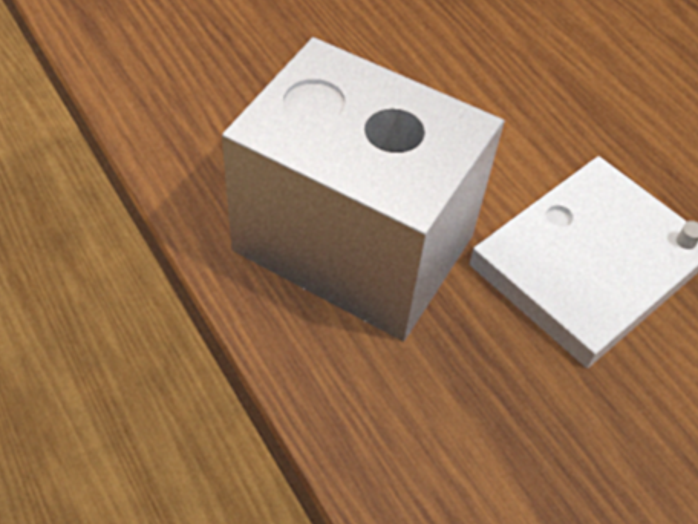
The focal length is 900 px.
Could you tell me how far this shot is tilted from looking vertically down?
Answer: 35 degrees
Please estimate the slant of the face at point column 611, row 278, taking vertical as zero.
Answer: 90 degrees
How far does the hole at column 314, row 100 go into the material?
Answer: 0.3 cm
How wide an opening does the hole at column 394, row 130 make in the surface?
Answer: 2.5 cm
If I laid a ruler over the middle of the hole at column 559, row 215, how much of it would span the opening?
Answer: 1.3 cm
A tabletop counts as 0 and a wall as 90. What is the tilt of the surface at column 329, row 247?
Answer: 90 degrees
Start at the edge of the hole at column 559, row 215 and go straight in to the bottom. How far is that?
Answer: 0.4 cm
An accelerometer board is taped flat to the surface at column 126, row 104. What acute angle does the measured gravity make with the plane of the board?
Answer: 90 degrees
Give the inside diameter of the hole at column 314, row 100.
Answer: 2.6 cm
